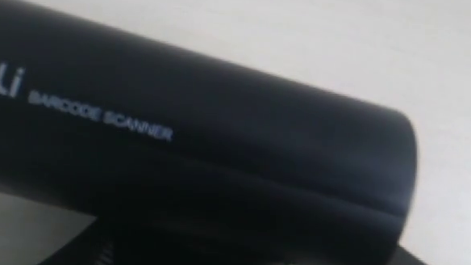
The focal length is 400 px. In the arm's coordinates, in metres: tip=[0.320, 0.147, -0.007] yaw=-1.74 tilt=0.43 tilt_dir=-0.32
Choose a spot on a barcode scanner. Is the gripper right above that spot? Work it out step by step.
Barcode scanner: at (192, 166)
Spot straight below the gripper: (230, 217)
Offset right in the image ≈ -0.014 m
Offset up in the image ≈ 0.022 m
Image right, in the arm's axes = (cos(yaw), sin(yaw)) = (cos(-1.74), sin(-1.74)) = (-0.168, -0.986)
Image up, in the arm's axes = (-sin(yaw), cos(yaw)) = (0.986, -0.168)
Move = offset right · image right + offset up · image up = -0.014 · (-0.168, -0.986) + 0.022 · (0.986, -0.168) = (0.024, 0.010) m
New position = tip + move = (0.320, 0.147) + (0.024, 0.010) = (0.344, 0.157) m
Length of the move = √(0.024² + 0.010²) = 0.026 m
Lined up (within 0.02 m)? 0.026 ≥ 0.02, so no
